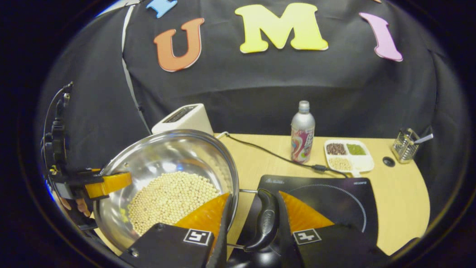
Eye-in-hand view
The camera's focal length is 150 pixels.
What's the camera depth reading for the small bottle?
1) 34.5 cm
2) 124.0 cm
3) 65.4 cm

1)

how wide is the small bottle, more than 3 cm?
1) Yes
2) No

1)

